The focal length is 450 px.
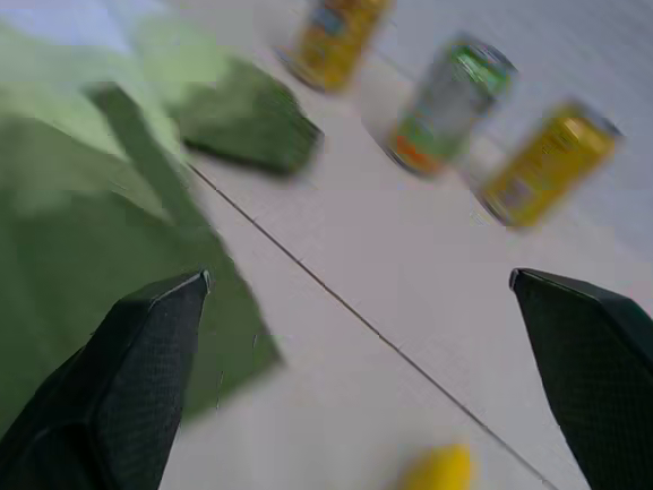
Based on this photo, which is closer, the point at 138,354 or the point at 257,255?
the point at 138,354

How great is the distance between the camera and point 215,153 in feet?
1.014

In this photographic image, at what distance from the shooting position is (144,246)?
21.6 cm

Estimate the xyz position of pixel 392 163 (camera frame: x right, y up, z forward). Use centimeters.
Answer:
(6.1, 7.6, 41.8)

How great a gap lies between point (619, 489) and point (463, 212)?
1.201ft

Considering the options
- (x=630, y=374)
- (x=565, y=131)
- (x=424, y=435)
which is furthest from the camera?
(x=565, y=131)

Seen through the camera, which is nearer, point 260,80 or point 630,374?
point 630,374

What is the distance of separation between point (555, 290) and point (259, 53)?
0.411 meters

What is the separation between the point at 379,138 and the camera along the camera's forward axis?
440mm

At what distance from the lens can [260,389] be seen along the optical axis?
0.209 metres

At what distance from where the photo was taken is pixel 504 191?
1.317 ft

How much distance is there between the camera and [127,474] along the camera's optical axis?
6.4 cm

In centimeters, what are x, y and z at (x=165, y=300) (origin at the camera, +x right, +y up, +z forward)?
(-2.9, -1.0, 8.0)

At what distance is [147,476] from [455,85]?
1.124 feet

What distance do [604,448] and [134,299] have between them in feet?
0.267

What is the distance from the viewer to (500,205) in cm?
40.6

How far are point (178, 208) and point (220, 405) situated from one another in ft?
0.370

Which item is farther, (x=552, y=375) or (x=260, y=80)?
(x=260, y=80)

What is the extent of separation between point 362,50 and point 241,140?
164mm

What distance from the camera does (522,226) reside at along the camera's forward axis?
424mm

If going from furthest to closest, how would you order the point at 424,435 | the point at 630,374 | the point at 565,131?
1. the point at 565,131
2. the point at 424,435
3. the point at 630,374

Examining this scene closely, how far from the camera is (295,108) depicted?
1.227ft

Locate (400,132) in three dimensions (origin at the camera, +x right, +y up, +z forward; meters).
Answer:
(0.064, 0.097, 0.388)
